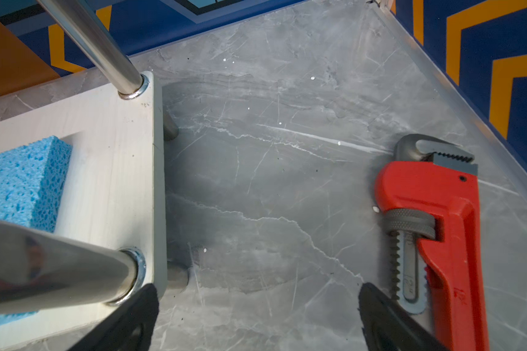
Q: L/R offset to the blue sponge near 18,179 from the tips in millimeters? No need to be exact.
A: 181 millimetres to the left, approximately.
Q: How far into the scene is the blue sponge near 18,179, counting from the camera in millimeters? No need to be exact.
A: Around 153 millimetres.
